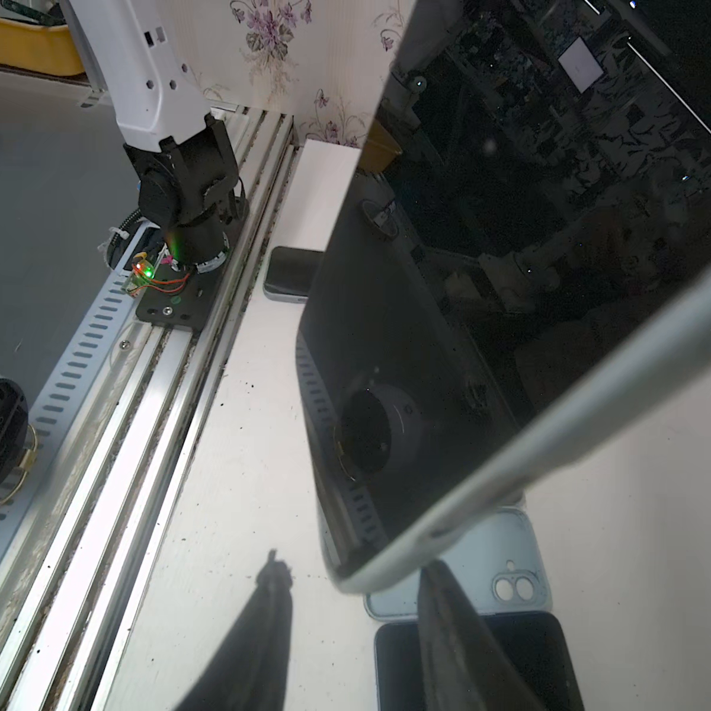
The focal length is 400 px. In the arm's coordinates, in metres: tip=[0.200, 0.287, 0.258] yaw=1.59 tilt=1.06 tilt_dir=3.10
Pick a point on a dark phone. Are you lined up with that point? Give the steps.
Dark phone: at (291, 270)
Going straight down, the gripper lands at: (348, 579)
Error right in the image: about -0.039 m
Error up in the image: about 0.323 m
Image right, in the arm's axes = (cos(yaw), sin(yaw)) = (cos(1.59), sin(1.59)) = (-0.019, 1.000)
Image up, in the arm's axes = (-sin(yaw), cos(yaw)) = (-1.000, -0.019)
Move = error right * image right + error up * image up = -0.039 * (-0.019, 1.000) + 0.323 * (-1.000, -0.019) = (-0.322, -0.045) m
New position = tip + move = (0.200, 0.287) + (-0.322, -0.045) = (-0.122, 0.242) m
Length of the move = sqrt((-0.322)^2 + (-0.045)^2) = 0.325 m
Lined up (within 0.02 m)? 0.325 >= 0.02, so no
